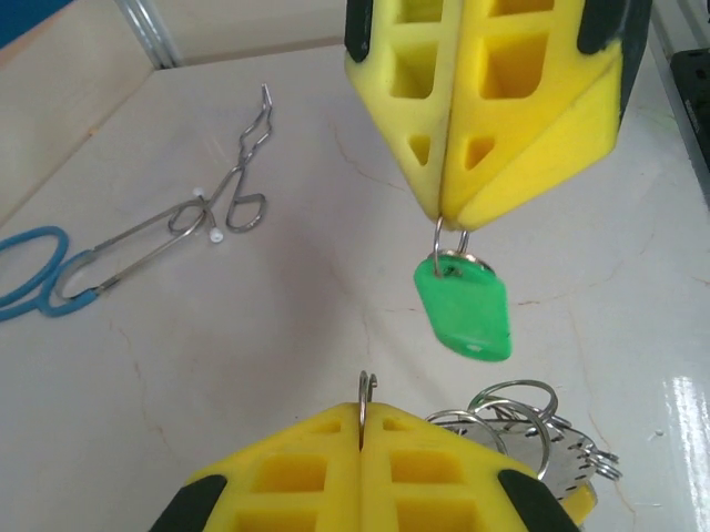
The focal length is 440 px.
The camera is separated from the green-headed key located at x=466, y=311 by 103 mm.
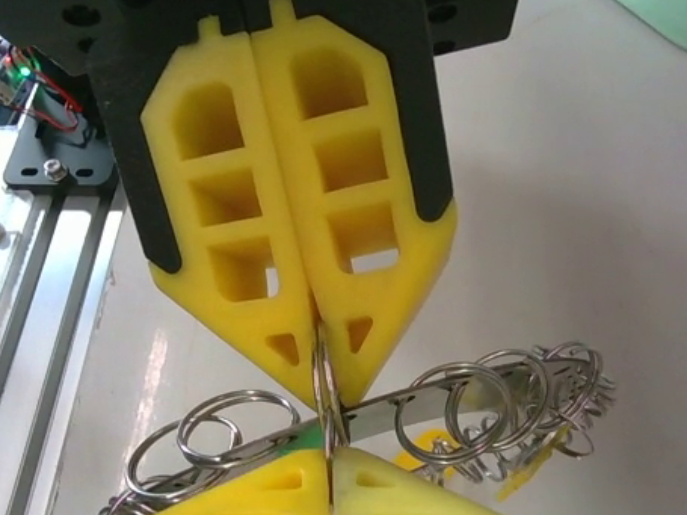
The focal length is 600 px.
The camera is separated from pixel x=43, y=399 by 294 mm.
